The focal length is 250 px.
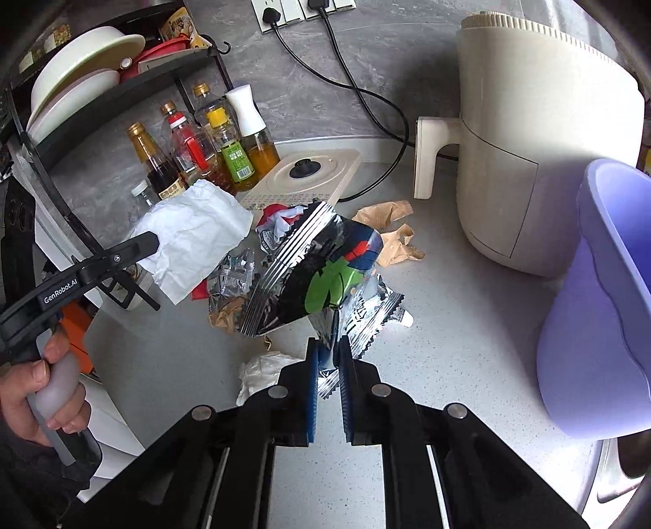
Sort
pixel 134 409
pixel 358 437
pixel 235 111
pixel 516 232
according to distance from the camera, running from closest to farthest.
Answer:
1. pixel 358 437
2. pixel 516 232
3. pixel 134 409
4. pixel 235 111

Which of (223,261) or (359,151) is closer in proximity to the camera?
(223,261)

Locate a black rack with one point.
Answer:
(102, 102)

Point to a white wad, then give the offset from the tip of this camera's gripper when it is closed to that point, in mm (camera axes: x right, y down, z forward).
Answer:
(261,370), offset (-58, 45, 78)

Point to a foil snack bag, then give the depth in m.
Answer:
(309, 269), 0.113 m

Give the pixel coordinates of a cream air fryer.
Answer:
(541,143)

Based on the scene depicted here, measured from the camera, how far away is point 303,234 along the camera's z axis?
4.50 inches

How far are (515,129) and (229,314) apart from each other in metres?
0.316

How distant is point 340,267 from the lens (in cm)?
10.9

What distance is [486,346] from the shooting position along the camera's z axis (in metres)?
0.189

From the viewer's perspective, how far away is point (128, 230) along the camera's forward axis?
42.2cm

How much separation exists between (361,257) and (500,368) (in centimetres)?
17.9

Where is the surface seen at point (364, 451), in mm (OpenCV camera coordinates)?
(32, 138, 165)

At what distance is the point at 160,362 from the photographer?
0.264 metres

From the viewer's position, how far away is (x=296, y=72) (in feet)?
1.108

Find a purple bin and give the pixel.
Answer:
(602, 301)

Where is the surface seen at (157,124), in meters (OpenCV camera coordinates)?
(-0.389, -0.359, 0.397)

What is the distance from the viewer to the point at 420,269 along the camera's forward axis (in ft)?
0.857

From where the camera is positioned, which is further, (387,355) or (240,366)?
(240,366)

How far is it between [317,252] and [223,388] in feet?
0.651

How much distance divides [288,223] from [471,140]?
200 mm

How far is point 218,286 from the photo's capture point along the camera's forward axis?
26.7cm
